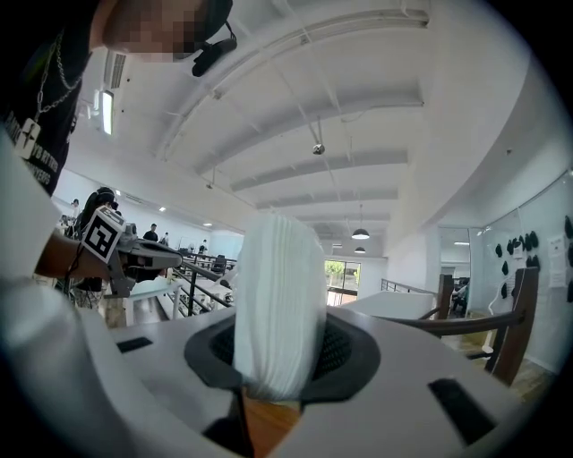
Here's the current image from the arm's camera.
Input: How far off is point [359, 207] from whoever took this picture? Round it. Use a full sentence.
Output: Relative to the camera, point [359, 207] sits at a depth of 4.6 m.
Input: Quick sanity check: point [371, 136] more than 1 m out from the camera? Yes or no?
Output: yes
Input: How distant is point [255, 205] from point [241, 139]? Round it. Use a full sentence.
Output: The real-world distance between point [241, 139] and point [255, 205] is approximately 3.6 m.
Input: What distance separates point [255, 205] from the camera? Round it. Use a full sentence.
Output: The camera is separated from point [255, 205] by 6.0 m.
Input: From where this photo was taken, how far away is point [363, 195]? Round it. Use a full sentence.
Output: From the look of it, point [363, 195] is 3.8 m from the camera.
